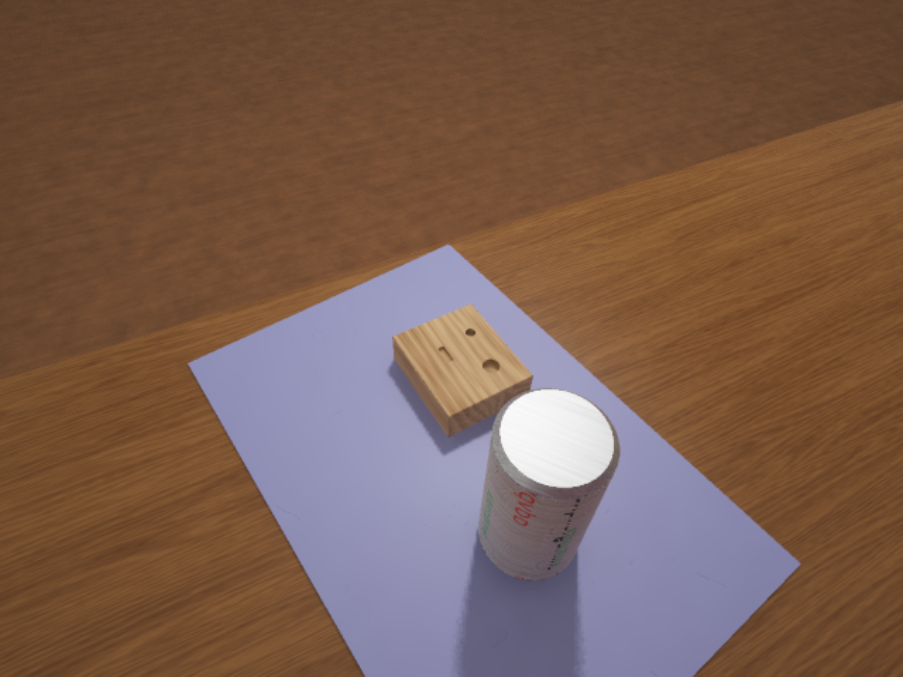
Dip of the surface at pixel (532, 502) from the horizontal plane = 90 degrees
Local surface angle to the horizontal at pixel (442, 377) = 0 degrees
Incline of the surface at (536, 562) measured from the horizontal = 90 degrees
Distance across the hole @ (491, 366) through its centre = 13mm
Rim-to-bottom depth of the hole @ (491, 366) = 6mm
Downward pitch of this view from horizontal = 49 degrees
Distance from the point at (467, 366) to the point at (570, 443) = 162mm
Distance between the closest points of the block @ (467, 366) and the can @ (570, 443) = 56mm
